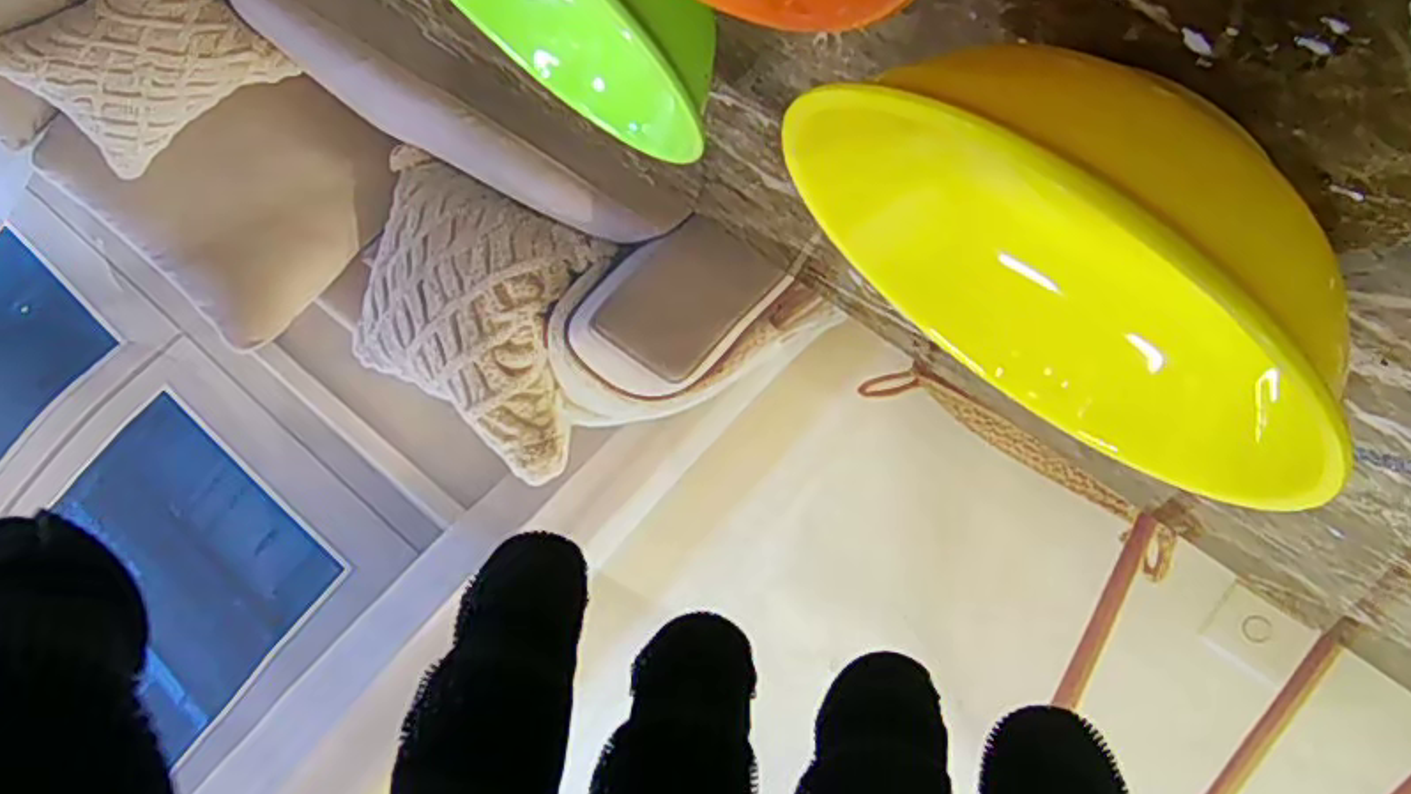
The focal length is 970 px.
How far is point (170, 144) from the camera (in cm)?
79.2
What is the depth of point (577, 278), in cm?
65.5
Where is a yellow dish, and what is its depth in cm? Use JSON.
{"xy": [1151, 351], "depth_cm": 25.2}
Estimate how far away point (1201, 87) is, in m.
0.20
